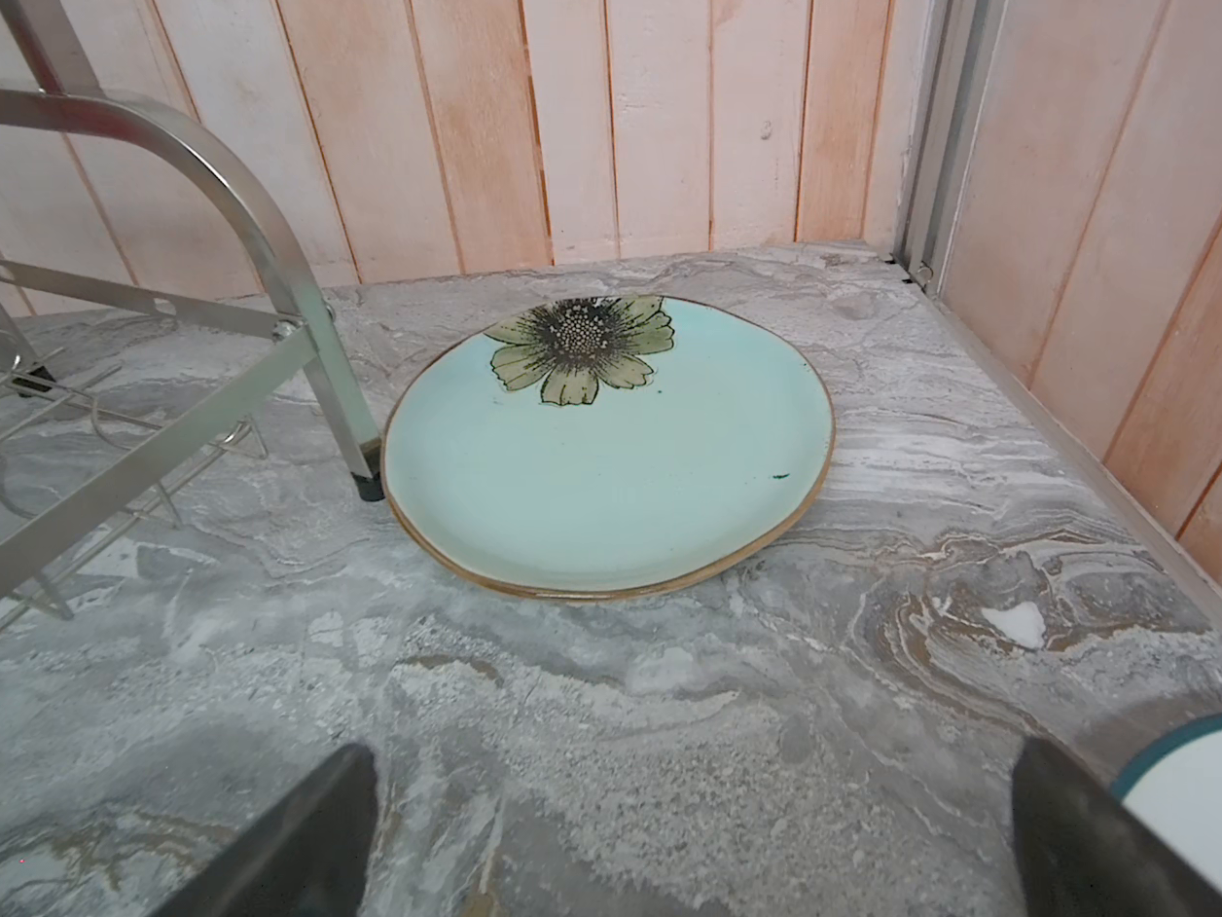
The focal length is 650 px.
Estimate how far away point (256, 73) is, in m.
0.396
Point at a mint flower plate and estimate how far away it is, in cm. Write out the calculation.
Position in the image: (610, 447)
Edges: (383, 463), (834, 431)
Size in pixels = √((834 - 383)² + (463 - 431)²) = 452 px
Real size ≈ 19.2 cm
Depth = focal length · real size / size in pixels = 650 · 19.2 / 452 = 27.6 cm
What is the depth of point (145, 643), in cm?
23.5
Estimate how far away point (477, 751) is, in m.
0.206
